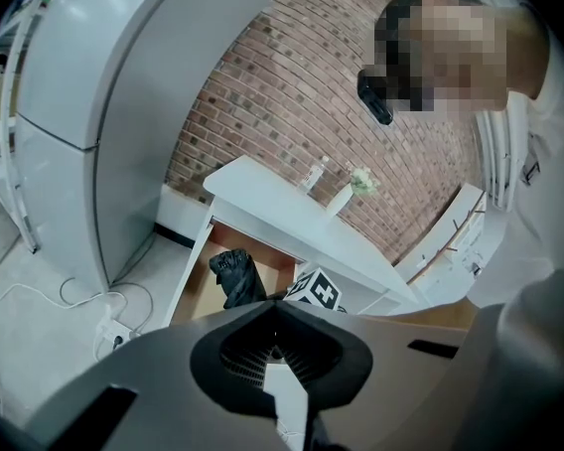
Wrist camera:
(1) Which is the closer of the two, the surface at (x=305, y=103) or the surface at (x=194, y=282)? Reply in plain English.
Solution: That would be the surface at (x=194, y=282).
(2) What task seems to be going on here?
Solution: Someone seems to be using a gripper at an open drawer.
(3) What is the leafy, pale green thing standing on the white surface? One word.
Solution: Plant
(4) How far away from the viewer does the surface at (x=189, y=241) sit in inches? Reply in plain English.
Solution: The depth is 36.2in.
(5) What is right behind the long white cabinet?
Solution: A brick wall is behind the white cabinet.
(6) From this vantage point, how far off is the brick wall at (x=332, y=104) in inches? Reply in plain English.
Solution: Estimated at 25.8in.
